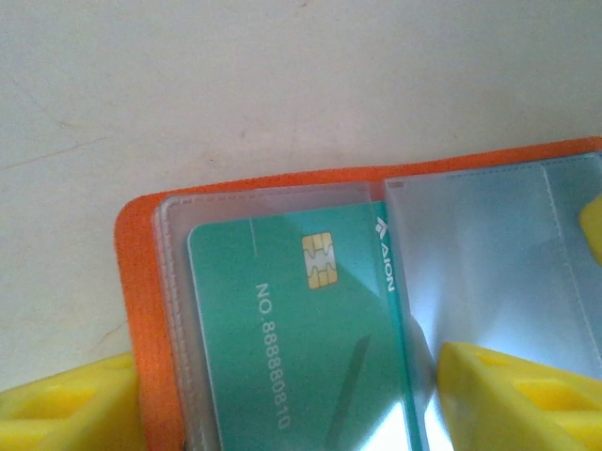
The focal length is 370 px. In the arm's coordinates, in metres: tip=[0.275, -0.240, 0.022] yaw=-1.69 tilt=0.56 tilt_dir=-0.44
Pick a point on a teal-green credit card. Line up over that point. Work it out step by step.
Teal-green credit card: at (295, 288)
Spot straight below the gripper: (307, 362)
Error right in the image: about -0.005 m
Error up in the image: about 0.020 m
Image right, in the arm's axes = (cos(yaw), sin(yaw)) = (cos(-1.69), sin(-1.69)) = (-0.119, -0.993)
Image up, in the arm's axes = (-sin(yaw), cos(yaw)) = (0.993, -0.119)
Move = error right * image right + error up * image up = -0.005 * (-0.119, -0.993) + 0.020 * (0.993, -0.119) = (0.020, 0.003) m
Goal = tip + move = (0.275, -0.240) + (0.020, 0.003) = (0.295, -0.237) m
Length of the move = sqrt(0.020^2 + 0.003^2) = 0.02022 m
Lined up before the move (within 0.02 m)? 0.02022 >= 0.02, so no
